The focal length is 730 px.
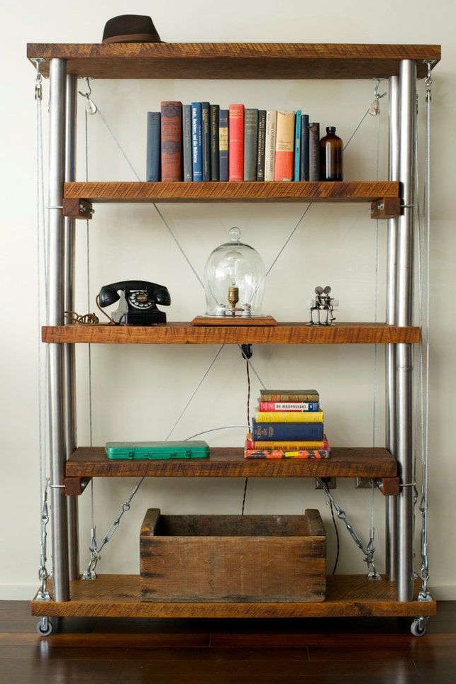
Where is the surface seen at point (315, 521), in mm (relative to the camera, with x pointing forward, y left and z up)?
(2246, -270, -555)

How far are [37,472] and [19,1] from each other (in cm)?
155

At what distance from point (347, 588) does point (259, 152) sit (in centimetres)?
136

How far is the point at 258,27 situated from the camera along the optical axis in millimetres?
2340

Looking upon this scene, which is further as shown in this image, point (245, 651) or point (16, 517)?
point (16, 517)

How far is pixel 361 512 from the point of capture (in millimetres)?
2450

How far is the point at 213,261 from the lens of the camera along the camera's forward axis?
228 centimetres

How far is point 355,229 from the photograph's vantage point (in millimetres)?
2397

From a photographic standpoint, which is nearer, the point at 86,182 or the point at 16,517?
the point at 86,182

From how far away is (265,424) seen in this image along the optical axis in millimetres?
2146

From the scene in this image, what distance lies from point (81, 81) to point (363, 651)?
77.5 inches

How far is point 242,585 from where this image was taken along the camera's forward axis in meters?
2.13

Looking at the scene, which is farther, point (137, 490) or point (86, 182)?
point (137, 490)

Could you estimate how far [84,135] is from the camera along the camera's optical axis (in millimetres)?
2374

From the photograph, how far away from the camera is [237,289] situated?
225 centimetres

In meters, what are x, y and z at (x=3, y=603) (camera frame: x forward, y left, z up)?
(2.42, 0.74, -0.87)

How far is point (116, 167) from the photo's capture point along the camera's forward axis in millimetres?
2382

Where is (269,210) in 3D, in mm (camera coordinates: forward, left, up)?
(2389, -138, 435)

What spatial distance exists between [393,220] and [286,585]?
1.13 metres

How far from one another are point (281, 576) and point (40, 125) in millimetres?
1591

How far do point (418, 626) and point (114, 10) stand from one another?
2.14m
